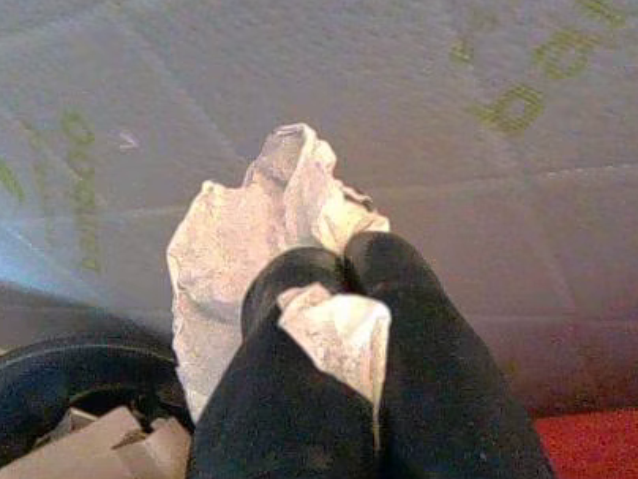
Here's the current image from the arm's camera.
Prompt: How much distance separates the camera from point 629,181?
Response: Point 629,181 sits about 212 mm away.

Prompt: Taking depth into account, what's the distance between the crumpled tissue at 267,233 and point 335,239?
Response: About 20 mm.

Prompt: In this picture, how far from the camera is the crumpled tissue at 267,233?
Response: It's 122 mm away.

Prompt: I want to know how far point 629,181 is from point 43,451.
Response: Straight line: 493 mm.

